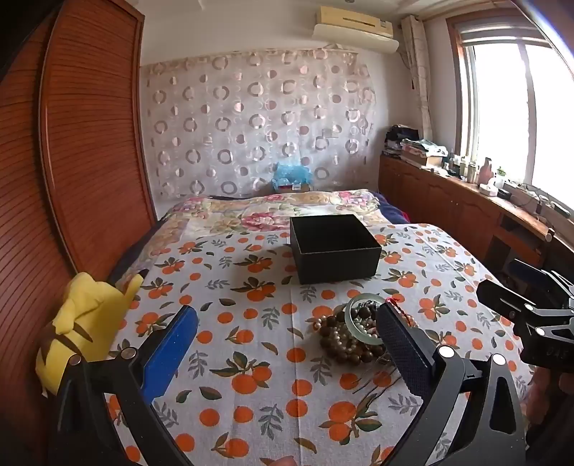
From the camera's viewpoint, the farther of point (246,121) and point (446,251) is point (246,121).
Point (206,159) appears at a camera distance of 1.93 m.
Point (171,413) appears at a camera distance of 0.15 m.
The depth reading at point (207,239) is 0.46 m.
